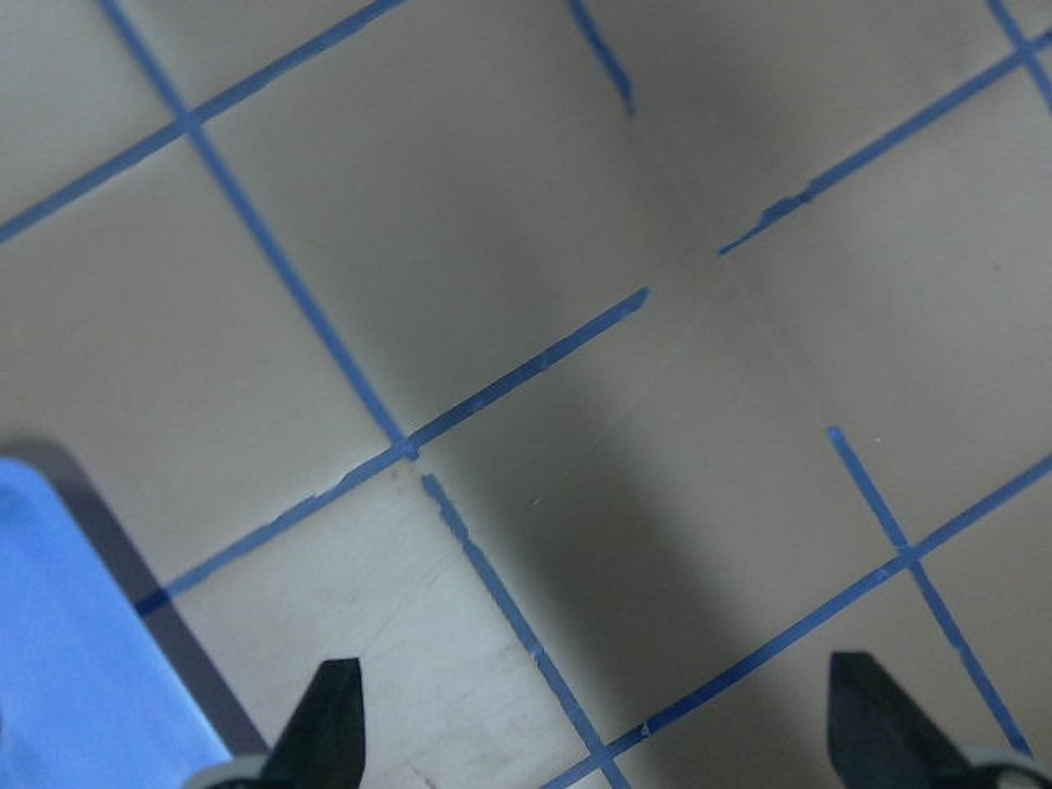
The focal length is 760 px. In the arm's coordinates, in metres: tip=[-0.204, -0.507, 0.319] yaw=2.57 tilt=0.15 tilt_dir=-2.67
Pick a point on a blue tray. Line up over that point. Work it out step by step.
Blue tray: at (96, 710)
Where the gripper would land: (516, 498)
Offset right in the image ≈ -0.261 m
Offset up in the image ≈ -0.124 m
Image right, in the arm's axes = (cos(yaw), sin(yaw)) = (cos(2.57), sin(2.57)) = (-0.841, 0.541)
Image up, in the arm's axes = (-sin(yaw), cos(yaw)) = (-0.541, -0.841)
Move = offset right × image right + offset up × image up = -0.261 × (-0.841, 0.541) + (-0.124) × (-0.541, -0.841) = (0.287, -0.037) m
Goal = tip + move = (-0.204, -0.507) + (0.287, -0.037) = (0.083, -0.544) m
Distance to move = √(0.287² + (-0.037)²) = 0.289 m
Lined up before the move (within 0.02 m)? 0.289 ≥ 0.02, so no
